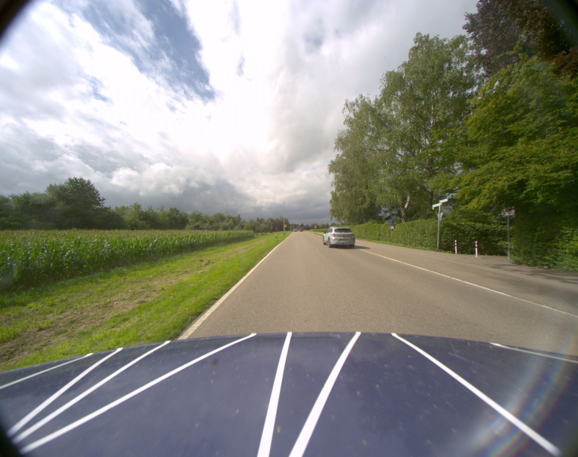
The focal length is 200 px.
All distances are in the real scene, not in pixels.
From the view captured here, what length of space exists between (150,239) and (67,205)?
157 feet

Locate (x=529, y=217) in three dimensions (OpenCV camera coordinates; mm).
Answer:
(10166, -547, 8626)

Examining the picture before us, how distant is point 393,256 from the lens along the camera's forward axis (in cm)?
1143

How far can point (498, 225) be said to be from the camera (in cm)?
1567

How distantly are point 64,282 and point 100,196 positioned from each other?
5367 centimetres

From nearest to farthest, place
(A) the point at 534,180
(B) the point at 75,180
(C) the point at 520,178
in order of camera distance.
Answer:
(A) the point at 534,180
(C) the point at 520,178
(B) the point at 75,180

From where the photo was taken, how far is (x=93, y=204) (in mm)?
48117

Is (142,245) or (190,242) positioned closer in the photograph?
(142,245)

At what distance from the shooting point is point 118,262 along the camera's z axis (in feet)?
32.9

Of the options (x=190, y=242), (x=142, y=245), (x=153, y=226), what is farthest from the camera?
(x=153, y=226)

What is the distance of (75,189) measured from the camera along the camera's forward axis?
44192 millimetres

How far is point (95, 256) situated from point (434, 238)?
67.0 ft

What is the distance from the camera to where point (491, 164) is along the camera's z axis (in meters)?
9.50

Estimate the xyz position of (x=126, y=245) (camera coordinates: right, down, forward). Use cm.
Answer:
(-848, 74, 1055)

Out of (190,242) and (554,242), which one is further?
(190,242)

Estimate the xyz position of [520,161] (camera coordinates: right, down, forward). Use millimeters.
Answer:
(9348, -2818, 8236)

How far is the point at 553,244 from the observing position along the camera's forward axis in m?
7.96

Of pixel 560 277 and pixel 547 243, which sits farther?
pixel 547 243

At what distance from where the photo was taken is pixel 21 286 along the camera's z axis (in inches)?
280

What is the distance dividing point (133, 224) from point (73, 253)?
57.3m

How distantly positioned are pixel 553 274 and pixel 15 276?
65.3 feet

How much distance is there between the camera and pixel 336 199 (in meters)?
45.4

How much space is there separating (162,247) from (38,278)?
6.44m
